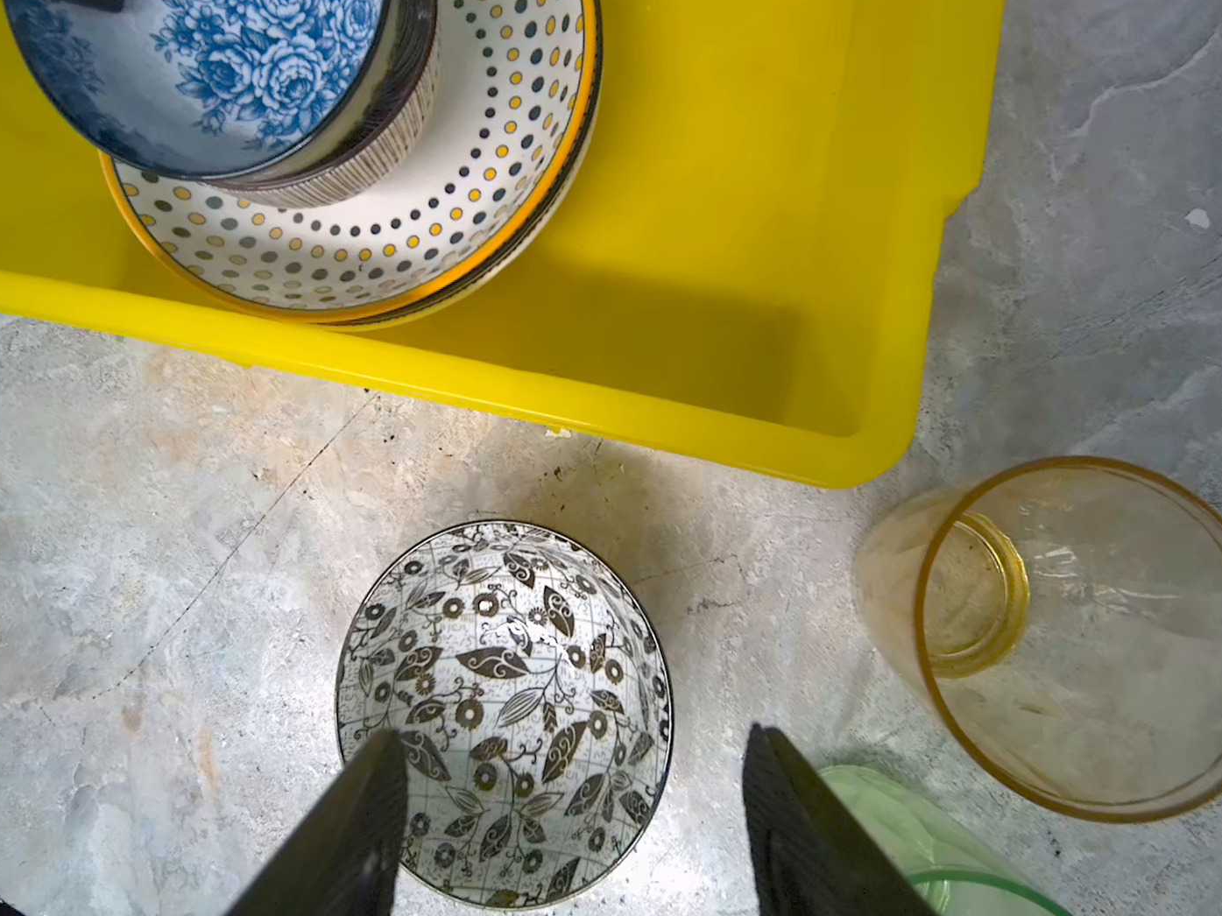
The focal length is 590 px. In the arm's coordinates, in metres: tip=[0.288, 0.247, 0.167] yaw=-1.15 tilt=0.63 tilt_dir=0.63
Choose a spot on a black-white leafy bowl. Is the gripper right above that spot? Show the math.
Black-white leafy bowl: pixel (509, 635)
Where the gripper would land: (618, 624)
Gap right in the image ≈ -0.048 m
Gap up in the image ≈ -0.009 m
Image right, in the arm's axes = (cos(yaw), sin(yaw)) = (cos(-1.15), sin(-1.15)) = (0.408, -0.913)
Image up, in the arm's axes = (-sin(yaw), cos(yaw)) = (0.913, 0.408)
Move = gap right · image right + gap up · image up = -0.048 · (0.408, -0.913) + (-0.009) · (0.913, 0.408) = (-0.028, 0.040) m
Target = tip + move = (0.288, 0.247) + (-0.028, 0.040) = (0.260, 0.287) m
Length of the move = √((-0.028)² + 0.040²) = 0.049 m
Lined up (within 0.02 m)? 0.049 ≥ 0.02, so no
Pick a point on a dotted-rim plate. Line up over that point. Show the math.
Dotted-rim plate: pixel (435, 207)
Where the gripper would land: (618, 624)
Gap right in the image ≈ -0.074 m
Gap up in the image ≈ 0.158 m
Image right, in the arm's axes = (cos(yaw), sin(yaw)) = (cos(-1.15), sin(-1.15)) = (0.408, -0.913)
Image up, in the arm's axes = (-sin(yaw), cos(yaw)) = (0.913, 0.408)
Move = gap right · image right + gap up · image up = -0.074 · (0.408, -0.913) + 0.158 · (0.913, 0.408) = (0.114, 0.132) m
Target = tip + move = (0.288, 0.247) + (0.114, 0.132) = (0.402, 0.379) m
Length of the move = √(0.114² + 0.132²) = 0.174 m
Lined up already (within 0.02 m)? 0.174 ≥ 0.02, so no
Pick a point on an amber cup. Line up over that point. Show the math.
Amber cup: pixel (1072, 635)
Where the gripper would land: (618, 624)
Gap right in the image ≈ 0.168 m
Gap up in the image ≈ -0.006 m
Image right, in the arm's axes = (cos(yaw), sin(yaw)) = (cos(-1.15), sin(-1.15)) = (0.408, -0.913)
Image up, in the arm's axes = (-sin(yaw), cos(yaw)) = (0.913, 0.408)
Move = gap right · image right + gap up · image up = 0.168 · (0.408, -0.913) + (-0.006) · (0.913, 0.408) = (0.063, -0.156) m
Target = tip + move = (0.288, 0.247) + (0.063, -0.156) = (0.351, 0.091) m
Length of the move = √(0.063² + (-0.156)²) = 0.168 m
Lined up already (within 0.02 m)? 0.168 ≥ 0.02, so no
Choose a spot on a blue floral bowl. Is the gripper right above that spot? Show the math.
Blue floral bowl: pixel (245, 43)
Where the gripper would land: (618, 624)
Gap right in the image ≈ -0.125 m
Gap up in the image ≈ 0.192 m
Image right, in the arm's axes = (cos(yaw), sin(yaw)) = (cos(-1.15), sin(-1.15)) = (0.408, -0.913)
Image up, in the arm's axes = (-sin(yaw), cos(yaw)) = (0.913, 0.408)
Move = gap right · image right + gap up · image up = -0.125 · (0.408, -0.913) + 0.192 · (0.913, 0.408) = (0.124, 0.192) m
Target = tip + move = (0.288, 0.247) + (0.124, 0.192) = (0.412, 0.439) m
Length of the move = √(0.124² + 0.192²) = 0.229 m
Lined up (within 0.02 m)? 0.229 ≥ 0.02, so no
